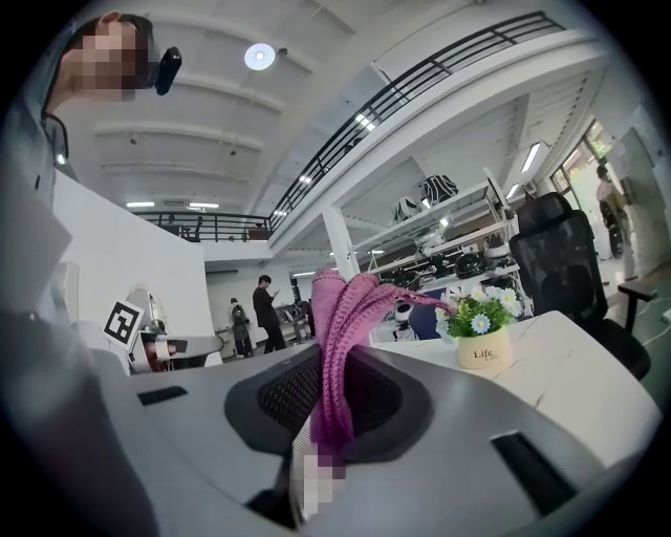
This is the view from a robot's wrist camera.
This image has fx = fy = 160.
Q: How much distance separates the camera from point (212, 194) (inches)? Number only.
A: 207.7
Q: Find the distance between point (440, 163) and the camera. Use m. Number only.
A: 2.001
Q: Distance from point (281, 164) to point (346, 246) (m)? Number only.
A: 3.530
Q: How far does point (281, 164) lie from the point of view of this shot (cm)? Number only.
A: 397.5
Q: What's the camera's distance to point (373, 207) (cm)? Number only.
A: 332.0
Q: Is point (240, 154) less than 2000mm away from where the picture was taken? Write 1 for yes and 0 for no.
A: 0
